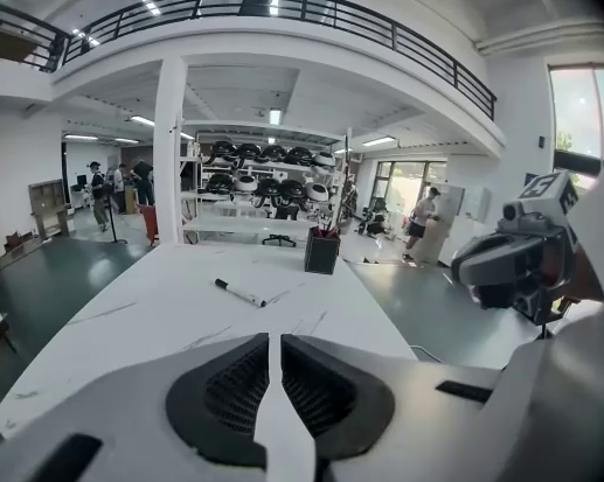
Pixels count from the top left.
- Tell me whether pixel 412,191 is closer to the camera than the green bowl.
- I can't tell, because I don't see any green bowl.
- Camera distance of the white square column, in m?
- 1.49 m
